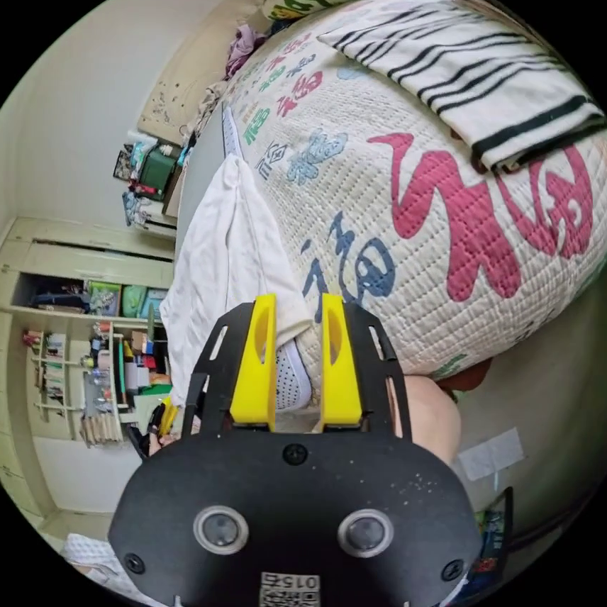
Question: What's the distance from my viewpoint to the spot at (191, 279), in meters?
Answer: I'd estimate 0.333 m.

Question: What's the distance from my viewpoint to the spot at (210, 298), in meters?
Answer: I'd estimate 0.303 m.

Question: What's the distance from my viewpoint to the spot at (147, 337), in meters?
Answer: I'd estimate 1.890 m.

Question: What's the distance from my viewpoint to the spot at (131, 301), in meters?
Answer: I'd estimate 1.908 m.

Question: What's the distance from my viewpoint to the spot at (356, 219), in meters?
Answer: I'd estimate 0.167 m.

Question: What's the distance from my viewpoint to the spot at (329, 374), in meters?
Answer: I'd estimate 0.073 m.

